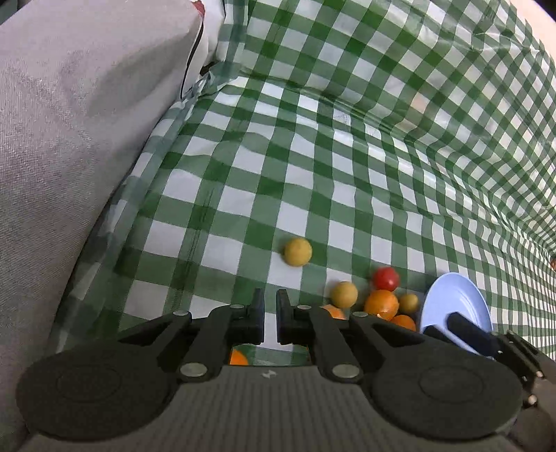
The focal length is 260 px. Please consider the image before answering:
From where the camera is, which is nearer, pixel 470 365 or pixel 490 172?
pixel 470 365

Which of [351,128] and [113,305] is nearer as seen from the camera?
[113,305]

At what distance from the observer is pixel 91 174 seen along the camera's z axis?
14.7 centimetres

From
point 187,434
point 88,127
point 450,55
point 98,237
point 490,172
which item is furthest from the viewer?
point 490,172

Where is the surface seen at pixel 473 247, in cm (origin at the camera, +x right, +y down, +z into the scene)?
(38.1, 2.9, 37.8)

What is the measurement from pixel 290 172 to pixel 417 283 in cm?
22.1

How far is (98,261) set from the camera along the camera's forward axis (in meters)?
0.161

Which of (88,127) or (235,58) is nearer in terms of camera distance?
(88,127)

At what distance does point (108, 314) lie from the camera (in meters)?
0.172

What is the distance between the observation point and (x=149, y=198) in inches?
9.02

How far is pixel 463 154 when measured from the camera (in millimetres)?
427

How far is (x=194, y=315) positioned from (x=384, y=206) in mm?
278

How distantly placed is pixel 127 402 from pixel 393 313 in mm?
258

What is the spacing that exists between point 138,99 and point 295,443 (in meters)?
0.250

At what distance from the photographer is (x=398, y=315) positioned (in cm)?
24.5

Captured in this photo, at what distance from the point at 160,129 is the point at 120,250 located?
0.140 meters

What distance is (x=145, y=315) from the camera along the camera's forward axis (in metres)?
0.184

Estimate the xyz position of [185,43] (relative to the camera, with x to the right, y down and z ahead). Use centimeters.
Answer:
(-9.2, -20.2, 21.1)

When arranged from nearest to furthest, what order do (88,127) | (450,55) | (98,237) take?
(88,127)
(98,237)
(450,55)

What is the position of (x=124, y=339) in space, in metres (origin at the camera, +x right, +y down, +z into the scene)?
(-0.048, 0.035, 0.069)

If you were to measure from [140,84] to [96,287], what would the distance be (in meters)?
0.171

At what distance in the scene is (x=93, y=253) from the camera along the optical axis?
0.161 m

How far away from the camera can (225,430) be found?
39 mm
